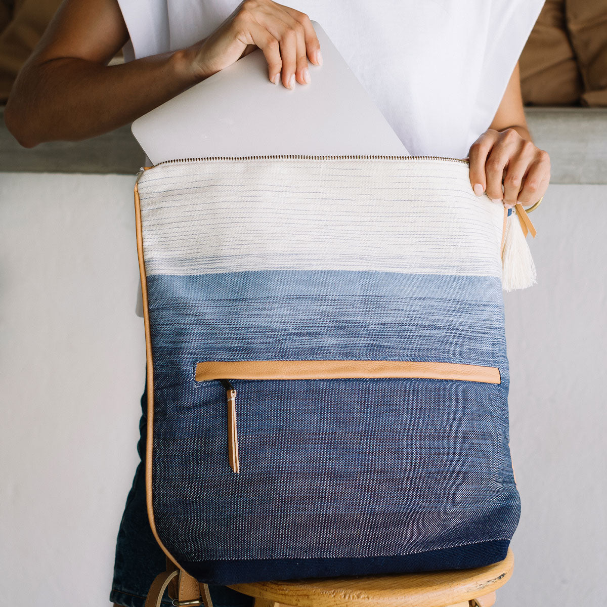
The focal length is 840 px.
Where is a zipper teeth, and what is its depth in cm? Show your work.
Location: (314, 157)
Edge pixels: (159, 164), (467, 161)
Apparent size = √((467 - 159)² + (164 - 161)²) = 308 px
Actual size ≈ 28.9 cm
Distance from the camera = focal length · actual size / apparent size = 840 · 28.9 / 308 = 78.8 cm
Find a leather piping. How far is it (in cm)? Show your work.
Location: (149, 371)
Edge pixels: (137, 179), (180, 568)
Apparent size = √((180 - 137)² + (568 - 179)²) = 391 px
Actual size ≈ 36.7 cm
Distance from the camera = focal length · actual size / apparent size = 840 · 36.7 / 391 = 78.8 cm
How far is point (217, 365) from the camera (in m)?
0.76
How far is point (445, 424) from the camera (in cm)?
77.6
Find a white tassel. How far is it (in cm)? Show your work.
Location: (516, 257)
Edge pixels: (512, 209), (519, 288)
Apparent size = √((519 - 512)² + (288 - 209)²) = 79 px
Actual size ≈ 8.6 cm
Distance from the camera = focal length · actual size / apparent size = 840 · 8.6 / 79 = 91.4 cm
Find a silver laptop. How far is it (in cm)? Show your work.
Location: (270, 113)
Edge pixels: (131, 125), (377, 109)
Apparent size = √((377 - 131)² + (125 - 109)²) = 247 px
Actual size ≈ 23.7 cm
Distance from the camera = focal length · actual size / apparent size = 840 · 23.7 / 247 = 80.6 cm
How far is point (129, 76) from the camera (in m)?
0.87
